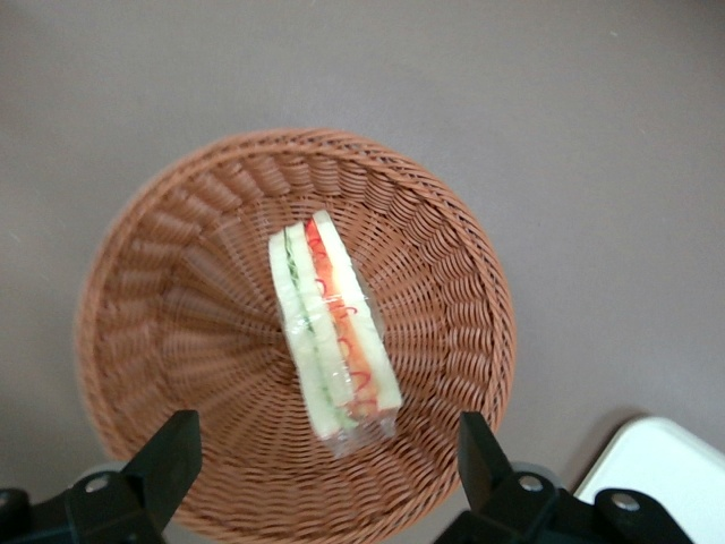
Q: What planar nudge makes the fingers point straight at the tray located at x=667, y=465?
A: Right: 26.9 cm / down: 13.9 cm.
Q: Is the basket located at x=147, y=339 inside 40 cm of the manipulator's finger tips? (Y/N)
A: Y.
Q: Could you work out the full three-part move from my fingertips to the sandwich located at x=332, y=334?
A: Left: 0.6 cm / up: 0.8 cm / forward: 7.9 cm.
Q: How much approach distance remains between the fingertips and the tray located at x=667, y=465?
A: 18.5 cm.
